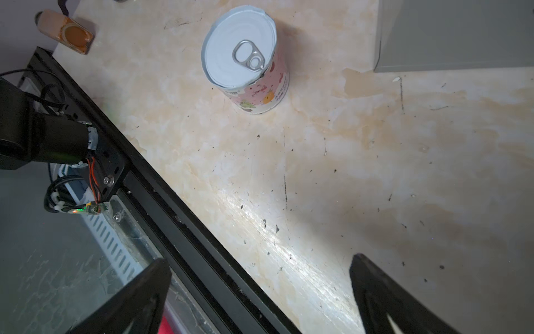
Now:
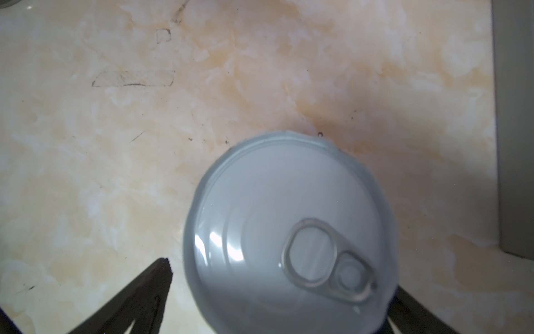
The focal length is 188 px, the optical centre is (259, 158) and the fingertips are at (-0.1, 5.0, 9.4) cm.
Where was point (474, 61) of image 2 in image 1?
out of view
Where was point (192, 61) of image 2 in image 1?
[212, 5]
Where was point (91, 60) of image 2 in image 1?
[164, 16]
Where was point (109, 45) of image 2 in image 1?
[172, 7]
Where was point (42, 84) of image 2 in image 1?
[142, 33]
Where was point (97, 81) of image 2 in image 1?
[166, 26]
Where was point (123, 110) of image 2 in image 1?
[178, 37]
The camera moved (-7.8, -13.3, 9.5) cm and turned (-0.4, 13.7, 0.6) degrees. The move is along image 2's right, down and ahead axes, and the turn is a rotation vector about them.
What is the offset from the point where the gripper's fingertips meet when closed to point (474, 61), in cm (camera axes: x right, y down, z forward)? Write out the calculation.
Match in image 1: out of view, so can't triangulate
Depth ≈ 12.5 cm
Right of the camera ≈ 14.4 cm
Down from the camera ≈ -6.0 cm
From the fingertips = (right, down, depth) - fingertips = (14.4, -6.0, 12.5) - (-0.1, 5.0, 9.4) = (14.5, -11.0, 3.1) cm
Would the fingertips close on that exact spot? no
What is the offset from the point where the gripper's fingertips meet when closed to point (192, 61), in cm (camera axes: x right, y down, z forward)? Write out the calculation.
Match in image 1: (212, 5)
Lens distortion: small, but non-square pixels can throw off triangulation
Depth ≈ 14.5 cm
Right of the camera ≈ -5.2 cm
Down from the camera ≈ -7.0 cm
From the fingertips = (right, down, depth) - fingertips = (-5.2, -7.0, 14.5) - (-0.1, 5.0, 9.4) = (-5.1, -12.0, 5.1) cm
Would the fingertips close on that exact spot? no
